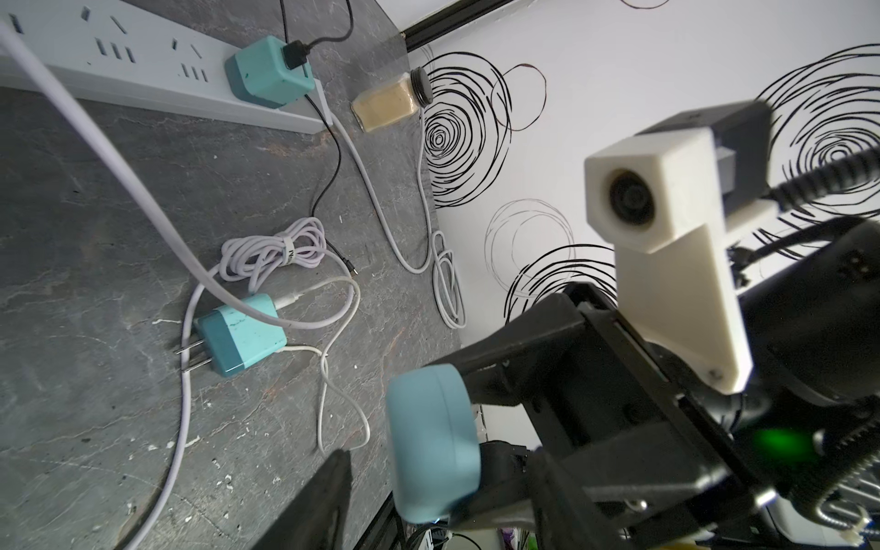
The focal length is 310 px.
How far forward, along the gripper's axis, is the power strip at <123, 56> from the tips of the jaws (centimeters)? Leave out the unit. 14.1
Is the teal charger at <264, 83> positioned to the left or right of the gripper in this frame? left
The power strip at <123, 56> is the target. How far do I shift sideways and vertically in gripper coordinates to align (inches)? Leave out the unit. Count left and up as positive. (6.8, 4.5)
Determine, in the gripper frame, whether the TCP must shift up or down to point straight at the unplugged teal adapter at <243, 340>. down
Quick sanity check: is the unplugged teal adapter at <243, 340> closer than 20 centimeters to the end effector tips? yep
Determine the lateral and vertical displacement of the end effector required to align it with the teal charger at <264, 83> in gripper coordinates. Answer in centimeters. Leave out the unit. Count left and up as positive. (12.3, 10.5)
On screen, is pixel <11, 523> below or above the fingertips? below
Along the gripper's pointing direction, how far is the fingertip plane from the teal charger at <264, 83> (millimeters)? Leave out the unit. 192
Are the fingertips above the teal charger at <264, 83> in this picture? nope
